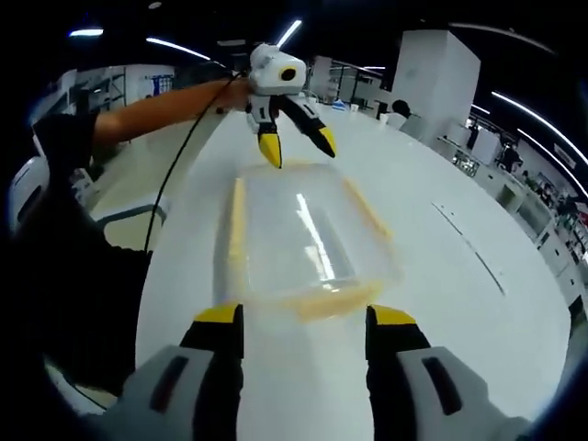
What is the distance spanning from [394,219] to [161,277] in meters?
0.38

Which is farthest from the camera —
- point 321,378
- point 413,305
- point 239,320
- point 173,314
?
point 413,305

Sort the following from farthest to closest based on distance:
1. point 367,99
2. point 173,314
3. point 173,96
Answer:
point 367,99
point 173,96
point 173,314

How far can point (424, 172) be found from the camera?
57.0cm

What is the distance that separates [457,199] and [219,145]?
29.52 inches

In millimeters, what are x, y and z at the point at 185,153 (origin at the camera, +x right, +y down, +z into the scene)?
(-1773, -1050, 2380)

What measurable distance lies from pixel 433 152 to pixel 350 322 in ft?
3.65

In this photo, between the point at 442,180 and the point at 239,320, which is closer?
the point at 239,320

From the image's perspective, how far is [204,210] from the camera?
0.950ft

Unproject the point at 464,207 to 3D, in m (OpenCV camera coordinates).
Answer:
(0.478, -0.050, 0.431)

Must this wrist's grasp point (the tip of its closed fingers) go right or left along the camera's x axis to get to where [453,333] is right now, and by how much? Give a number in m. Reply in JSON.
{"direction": "right", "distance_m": 0.183}

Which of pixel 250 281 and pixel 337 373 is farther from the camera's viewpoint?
pixel 250 281

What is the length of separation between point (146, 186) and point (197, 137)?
1.81m

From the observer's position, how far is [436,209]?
15.35 inches

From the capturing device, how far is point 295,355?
153 mm

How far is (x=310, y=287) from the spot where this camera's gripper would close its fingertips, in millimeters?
87

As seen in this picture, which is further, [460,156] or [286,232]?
[460,156]

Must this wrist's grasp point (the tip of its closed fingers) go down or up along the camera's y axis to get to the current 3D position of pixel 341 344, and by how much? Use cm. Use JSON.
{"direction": "down", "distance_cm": 6.5}

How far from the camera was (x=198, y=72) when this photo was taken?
3268 mm

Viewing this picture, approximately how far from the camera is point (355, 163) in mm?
503

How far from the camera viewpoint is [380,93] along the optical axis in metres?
2.88

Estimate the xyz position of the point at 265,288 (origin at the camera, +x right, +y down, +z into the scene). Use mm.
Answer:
(-42, 71, 206)

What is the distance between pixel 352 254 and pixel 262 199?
176mm

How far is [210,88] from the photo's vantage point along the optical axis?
0.27 metres

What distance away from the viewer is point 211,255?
0.744 ft

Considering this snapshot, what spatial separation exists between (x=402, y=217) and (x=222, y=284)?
12.81 inches

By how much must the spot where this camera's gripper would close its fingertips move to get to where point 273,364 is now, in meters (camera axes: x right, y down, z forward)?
(-0.039, 0.074, 0.015)
